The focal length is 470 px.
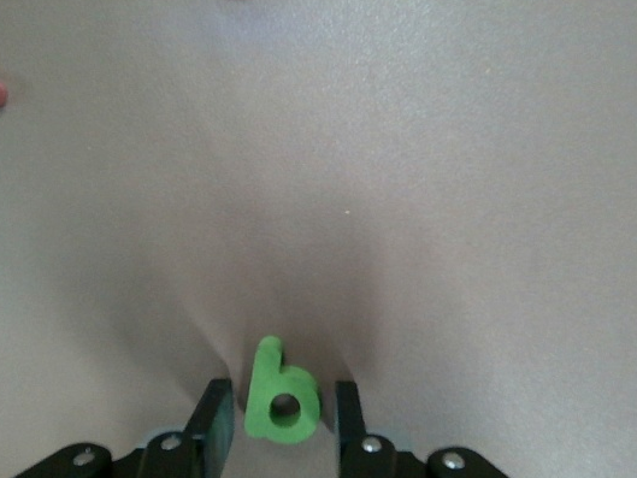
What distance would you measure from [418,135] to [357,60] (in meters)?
0.03

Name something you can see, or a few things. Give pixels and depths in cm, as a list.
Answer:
- olive-green letter (282, 395): 15.6 cm

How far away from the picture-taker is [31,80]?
150 mm

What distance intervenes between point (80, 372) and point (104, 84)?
9.8cm

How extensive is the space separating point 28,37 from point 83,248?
7.0cm

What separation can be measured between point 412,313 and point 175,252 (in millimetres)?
81

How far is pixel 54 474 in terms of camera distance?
0.336 feet

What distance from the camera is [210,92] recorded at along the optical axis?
0.483 ft

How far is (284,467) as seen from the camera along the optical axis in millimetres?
161

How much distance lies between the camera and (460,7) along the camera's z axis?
0.461 feet

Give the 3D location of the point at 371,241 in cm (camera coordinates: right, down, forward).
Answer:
(1.7, 0.1, 15.0)

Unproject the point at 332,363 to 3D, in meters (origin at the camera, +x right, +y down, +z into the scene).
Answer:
(0.005, 0.041, 0.155)

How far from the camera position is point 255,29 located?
0.474ft

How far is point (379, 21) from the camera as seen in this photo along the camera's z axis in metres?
0.14

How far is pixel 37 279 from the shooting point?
0.518 feet
